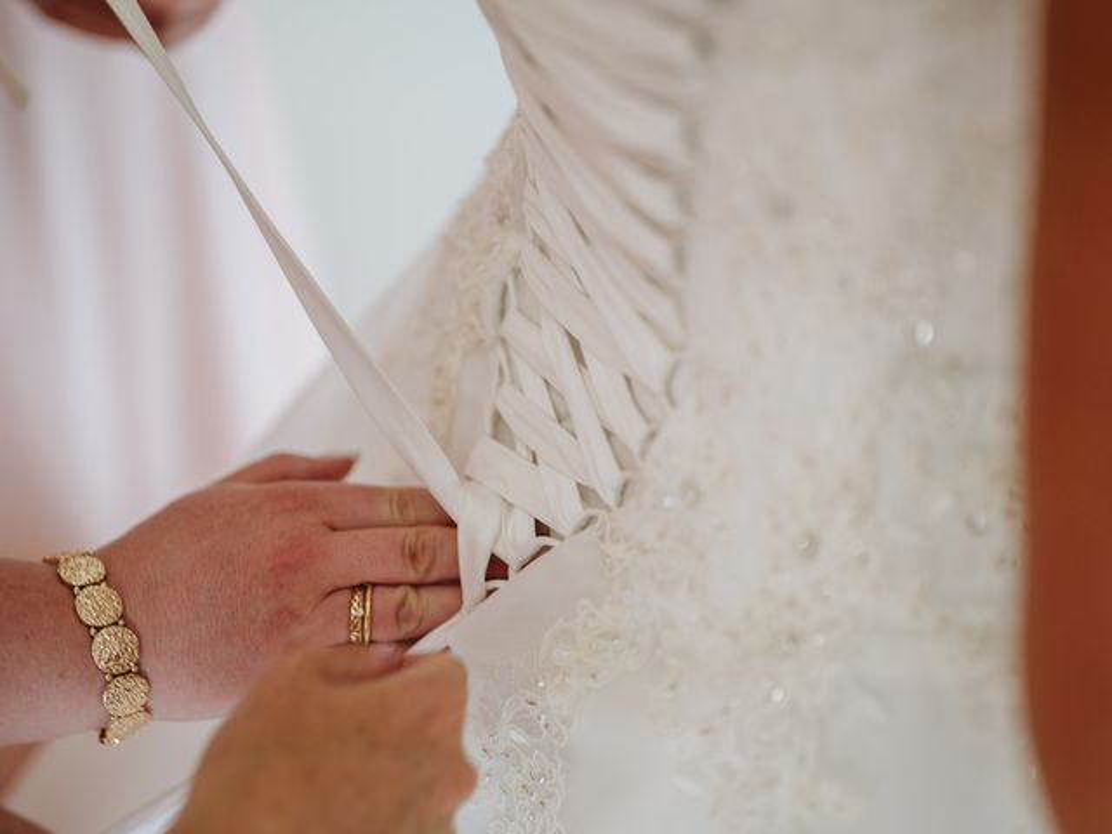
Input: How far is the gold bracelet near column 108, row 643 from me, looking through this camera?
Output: I'd say 20.1 inches.
